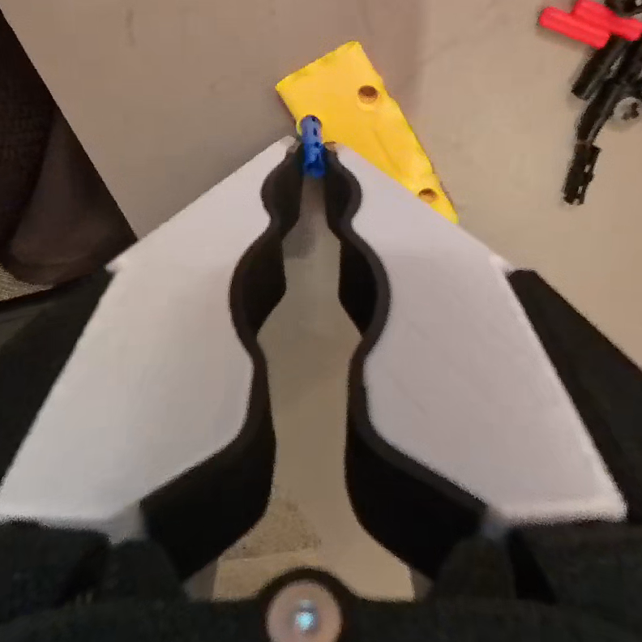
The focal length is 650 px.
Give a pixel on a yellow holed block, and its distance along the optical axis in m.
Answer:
(359,105), 0.154 m

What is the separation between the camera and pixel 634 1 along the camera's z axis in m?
0.133

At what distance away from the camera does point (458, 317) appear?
0.291 ft

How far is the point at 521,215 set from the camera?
6.93 inches

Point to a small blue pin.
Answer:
(312, 146)

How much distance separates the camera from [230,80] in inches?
6.25

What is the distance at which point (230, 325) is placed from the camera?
8.7 centimetres

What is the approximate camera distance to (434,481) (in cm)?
7.1

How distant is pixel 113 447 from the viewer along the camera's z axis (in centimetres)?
7.4

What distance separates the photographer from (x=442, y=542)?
0.075 meters
